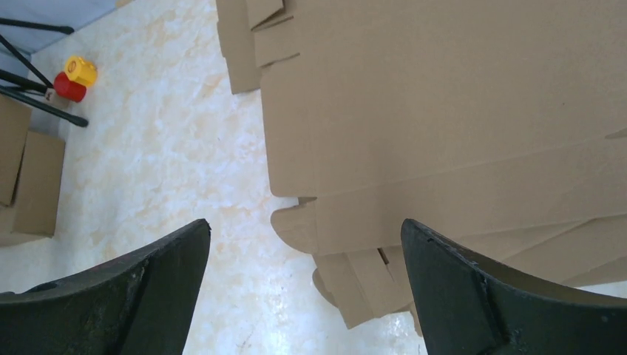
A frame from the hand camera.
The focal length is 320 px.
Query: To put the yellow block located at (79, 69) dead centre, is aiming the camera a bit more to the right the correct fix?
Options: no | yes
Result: no
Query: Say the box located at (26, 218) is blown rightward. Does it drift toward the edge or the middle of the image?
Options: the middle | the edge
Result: the middle
